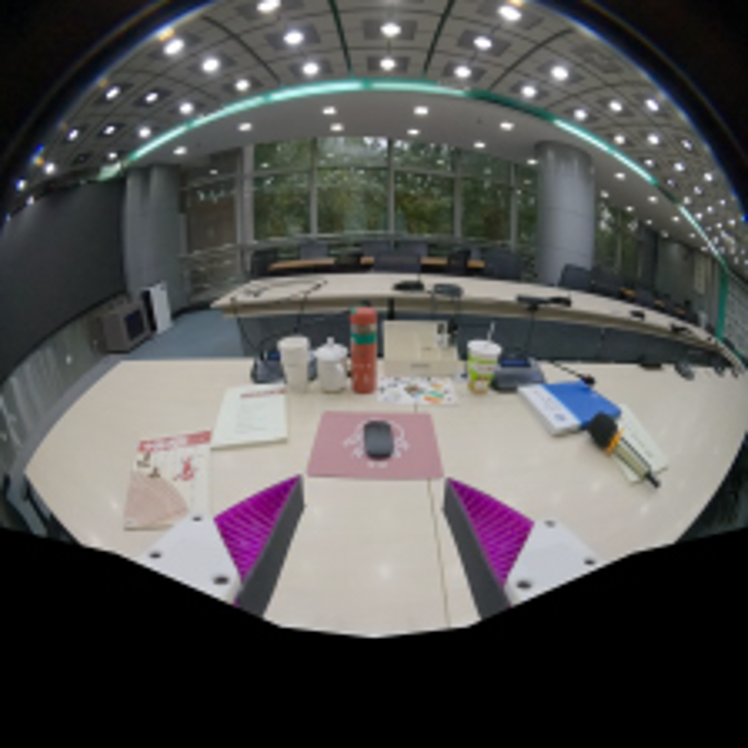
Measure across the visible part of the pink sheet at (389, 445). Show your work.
Real size ~ 25.3 cm
Edge pixels: (315, 445), (435, 445)
Size in pixels = 435 - 315 = 120 px
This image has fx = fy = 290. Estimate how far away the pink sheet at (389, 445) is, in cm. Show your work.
Distance from the camera = focal length * real size / size in pixels = 290 * 25.3 / 120 = 61.1 cm
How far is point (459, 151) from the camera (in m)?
4.21
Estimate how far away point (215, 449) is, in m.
0.57
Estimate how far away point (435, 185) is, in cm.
457.5
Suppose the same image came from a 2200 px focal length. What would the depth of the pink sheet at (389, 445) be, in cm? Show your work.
Distance from the camera = focal length * real size / size in pixels = 2200 * 25.3 / 120 = 463.8 cm
